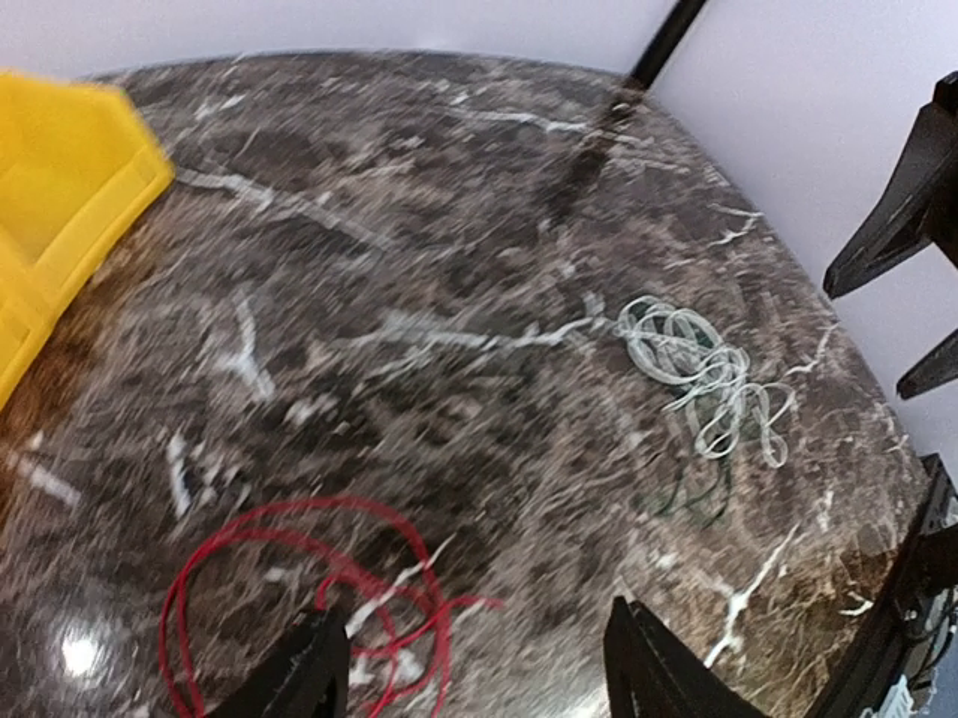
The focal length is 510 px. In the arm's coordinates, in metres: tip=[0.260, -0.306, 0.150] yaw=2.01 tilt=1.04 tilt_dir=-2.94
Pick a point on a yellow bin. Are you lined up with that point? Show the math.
Yellow bin: pixel (84, 165)
Where the gripper would land if it went straight down: (363, 642)
Error right in the picture ≈ -0.221 m
Error up in the picture ≈ 0.243 m
Picture right, in the arm's axes = (cos(yaw), sin(yaw)) = (cos(2.01), sin(2.01)) = (-0.425, 0.905)
Picture up, in the arm's axes = (-sin(yaw), cos(yaw)) = (-0.905, -0.425)
Move = error right × picture right + error up × picture up = -0.221 × (-0.425, 0.905) + 0.243 × (-0.905, -0.425) = (-0.126, -0.303) m
Target = tip + move = (0.260, -0.306) + (-0.126, -0.303) = (0.134, -0.609) m
Distance to move = √((-0.126)² + (-0.303)²) = 0.328 m
Lined up (within 0.02 m)? 0.328 ≥ 0.02, so no
